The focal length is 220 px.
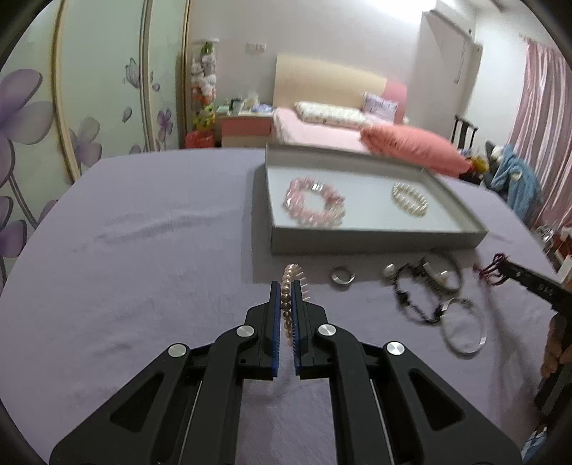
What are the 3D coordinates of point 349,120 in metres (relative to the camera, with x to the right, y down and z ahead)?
(0.538, -0.940, 1.623)

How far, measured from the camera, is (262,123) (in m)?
1.709

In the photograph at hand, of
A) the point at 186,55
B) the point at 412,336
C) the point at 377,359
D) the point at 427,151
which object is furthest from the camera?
the point at 186,55

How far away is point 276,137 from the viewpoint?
154.5cm

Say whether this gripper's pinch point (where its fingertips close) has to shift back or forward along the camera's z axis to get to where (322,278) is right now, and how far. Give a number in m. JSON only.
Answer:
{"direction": "forward", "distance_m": 0.059}

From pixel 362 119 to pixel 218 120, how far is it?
4.160ft

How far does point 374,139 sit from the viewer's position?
132.6 centimetres

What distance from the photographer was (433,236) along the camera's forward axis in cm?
20.9

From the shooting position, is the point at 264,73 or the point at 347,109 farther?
the point at 347,109

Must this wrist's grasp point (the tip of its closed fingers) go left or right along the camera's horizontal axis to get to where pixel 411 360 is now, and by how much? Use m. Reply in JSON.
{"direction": "right", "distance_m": 0.040}

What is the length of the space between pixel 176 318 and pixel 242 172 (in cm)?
23.0

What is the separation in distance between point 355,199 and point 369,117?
1.988m

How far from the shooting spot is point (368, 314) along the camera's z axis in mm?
166

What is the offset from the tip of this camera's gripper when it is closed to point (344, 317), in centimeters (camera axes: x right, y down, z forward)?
(4.7, 3.3, 3.2)

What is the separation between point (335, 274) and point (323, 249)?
0.026m

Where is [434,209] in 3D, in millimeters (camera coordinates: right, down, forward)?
(254, -39, 312)

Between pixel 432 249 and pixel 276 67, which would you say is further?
pixel 276 67

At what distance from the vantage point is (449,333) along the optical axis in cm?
15.0

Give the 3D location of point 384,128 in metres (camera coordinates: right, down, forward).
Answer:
(0.641, -0.673, 1.222)

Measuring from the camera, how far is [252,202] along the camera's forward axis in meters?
0.260

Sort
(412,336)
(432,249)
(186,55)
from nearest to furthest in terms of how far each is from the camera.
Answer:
(412,336)
(432,249)
(186,55)

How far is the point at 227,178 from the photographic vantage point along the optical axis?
0.298m

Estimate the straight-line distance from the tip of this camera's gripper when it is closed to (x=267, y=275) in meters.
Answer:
0.057

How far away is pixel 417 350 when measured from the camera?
14.0 cm

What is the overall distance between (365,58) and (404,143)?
4.501 feet

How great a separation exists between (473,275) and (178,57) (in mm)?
2213

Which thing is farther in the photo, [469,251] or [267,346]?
[469,251]
